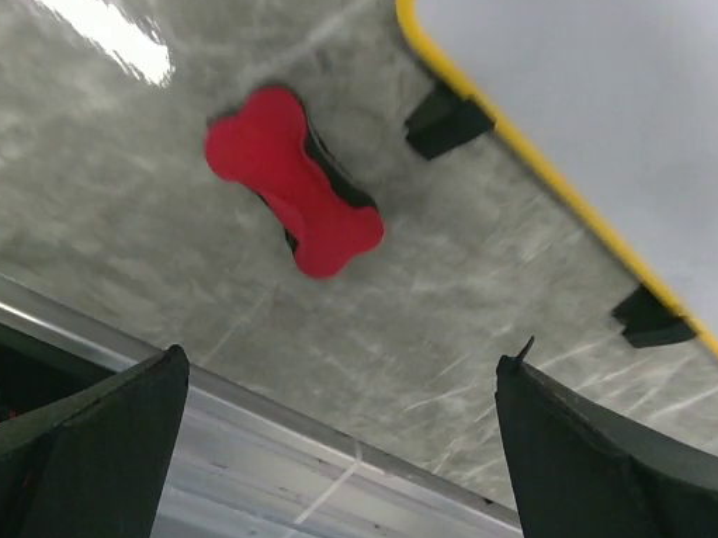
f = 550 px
How far is the point at x=533, y=357 from me, looking through this camera, in centimetres? Leave out the unit.
28.5
Is the point at x=167, y=339 less than 10cm out from the lens? Reply YES or NO.
NO.
Is the point at x=319, y=382 or the point at x=65, y=97 the nearer one?
point at x=65, y=97
Check if the point at x=607, y=533 is closer to camera than the point at x=47, y=222. Reply YES or NO.
YES.
